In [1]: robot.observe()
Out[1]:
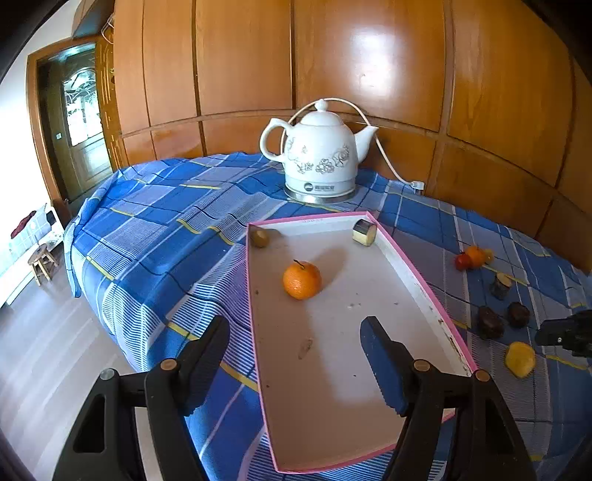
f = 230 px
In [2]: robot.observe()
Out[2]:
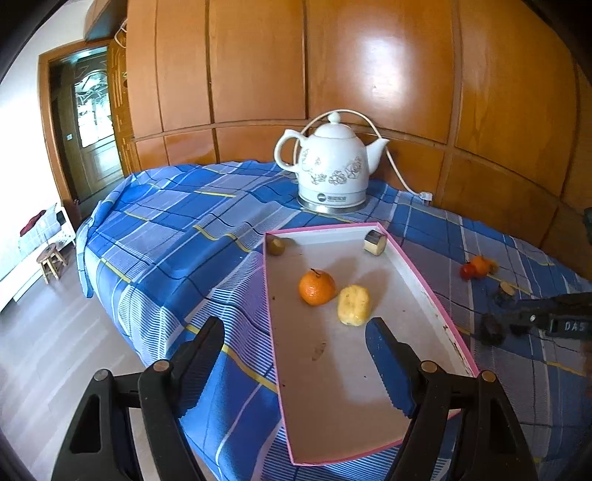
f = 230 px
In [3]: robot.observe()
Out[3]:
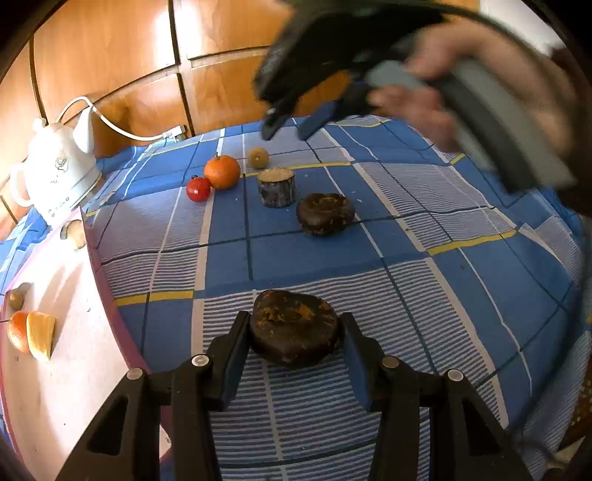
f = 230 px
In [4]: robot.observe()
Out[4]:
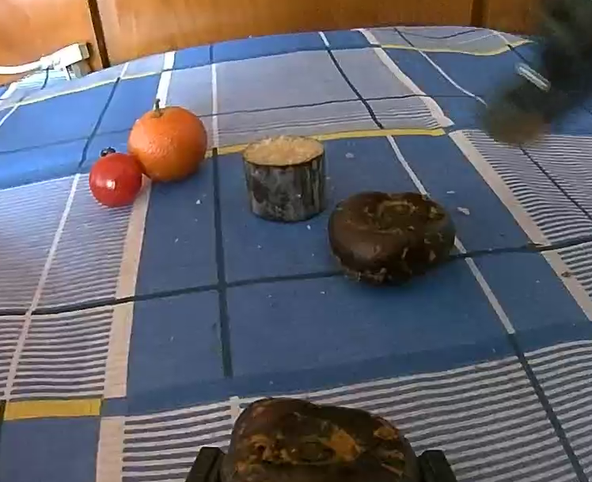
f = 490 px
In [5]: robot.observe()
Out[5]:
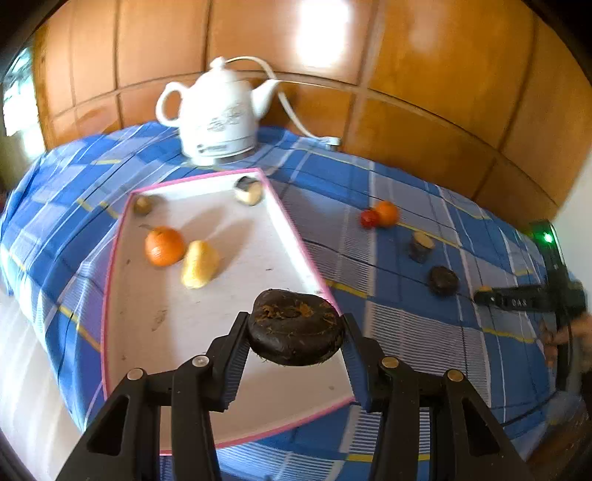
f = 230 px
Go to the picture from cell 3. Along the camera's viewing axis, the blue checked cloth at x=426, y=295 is 13.6 centimetres out.
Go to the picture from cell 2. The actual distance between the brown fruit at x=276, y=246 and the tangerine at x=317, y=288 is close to 10.5 centimetres.
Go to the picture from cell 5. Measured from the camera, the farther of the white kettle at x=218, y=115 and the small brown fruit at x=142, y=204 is the white kettle.
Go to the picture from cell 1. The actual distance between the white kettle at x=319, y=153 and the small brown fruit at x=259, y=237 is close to 19.0 centimetres.
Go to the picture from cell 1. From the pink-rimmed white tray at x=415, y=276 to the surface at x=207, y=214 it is 35.2 centimetres.
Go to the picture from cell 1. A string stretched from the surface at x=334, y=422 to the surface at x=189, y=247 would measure 27.7 centimetres.
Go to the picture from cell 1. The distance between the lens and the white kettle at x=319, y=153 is 36.9 centimetres.
